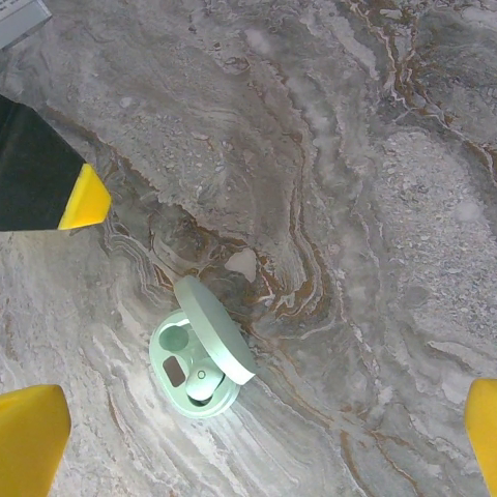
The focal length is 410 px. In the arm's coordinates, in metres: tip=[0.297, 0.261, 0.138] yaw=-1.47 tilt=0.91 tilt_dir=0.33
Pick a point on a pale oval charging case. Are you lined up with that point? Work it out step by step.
Pale oval charging case: pixel (201, 330)
Where the gripper would land, going straight down: (335, 420)
Error right in the image ≈ -0.048 m
Error up in the image ≈ 0.035 m
Image right, in the arm's axes = (cos(yaw), sin(yaw)) = (cos(-1.47), sin(-1.47)) = (0.101, -0.995)
Image up, in the arm's axes = (-sin(yaw), cos(yaw)) = (0.995, 0.101)
Move = error right × image right + error up × image up = -0.048 × (0.101, -0.995) + 0.035 × (0.995, 0.101) = (0.030, 0.051) m
Goal = tip + move = (0.297, 0.261) + (0.030, 0.051) = (0.327, 0.312) m
Distance to move = √(0.030² + 0.051²) = 0.059 m
Lined up (within 0.02 m)? 0.059 ≥ 0.02, so no
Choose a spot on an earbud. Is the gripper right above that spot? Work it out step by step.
Earbud: pixel (205, 377)
Where the gripper would land, going straight down: (335, 420)
Error right in the image ≈ -0.057 m
Error up in the image ≈ 0.020 m
Image right, in the arm's axes = (cos(yaw), sin(yaw)) = (cos(-1.47), sin(-1.47)) = (0.101, -0.995)
Image up, in the arm's axes = (-sin(yaw), cos(yaw)) = (0.995, 0.101)
Move = error right × image right + error up × image up = -0.057 × (0.101, -0.995) + 0.020 × (0.995, 0.101) = (0.014, 0.059) m
Goal = tip + move = (0.297, 0.261) + (0.014, 0.059) = (0.311, 0.320) m
Distance to move = √(0.014² + 0.059²) = 0.061 m
Lined up (within 0.02 m)? 0.061 ≥ 0.02, so no
